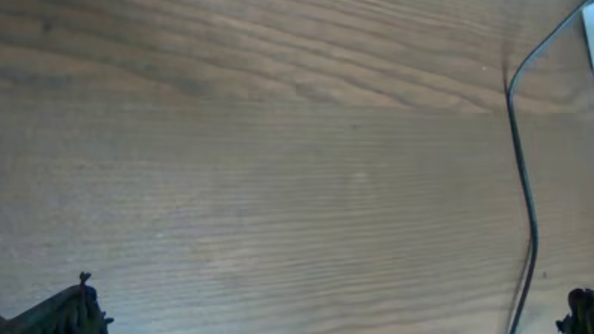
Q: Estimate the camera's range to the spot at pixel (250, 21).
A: About 33.3 cm.
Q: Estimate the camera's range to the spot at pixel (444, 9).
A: About 43.5 cm.
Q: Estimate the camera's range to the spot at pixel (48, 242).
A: About 25.8 cm.
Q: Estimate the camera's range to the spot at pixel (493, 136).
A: About 44.1 cm.
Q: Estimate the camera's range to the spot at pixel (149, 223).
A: About 28.3 cm.
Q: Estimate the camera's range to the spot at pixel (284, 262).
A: About 31.9 cm.
